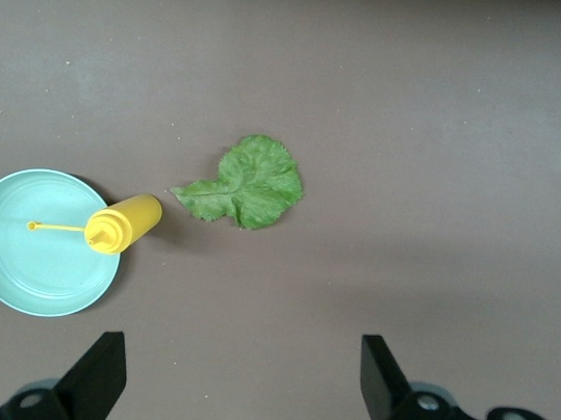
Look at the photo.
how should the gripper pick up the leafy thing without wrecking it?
pinch it gently near the stem so it doesn't tear or get crushed.

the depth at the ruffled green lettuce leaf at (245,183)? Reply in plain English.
About 536mm from the camera.

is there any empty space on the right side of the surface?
yes, the right side is mostly clear.

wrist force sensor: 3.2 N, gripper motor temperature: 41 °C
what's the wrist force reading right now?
the wrist force sensor reads 3.2 N.

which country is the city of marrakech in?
morocco

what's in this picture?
a yellow squeeze bottle leaning over a turquoise plate and a green leaf sit on a plain grey-brown surface, with two black gripper fingers at the bottom edge.

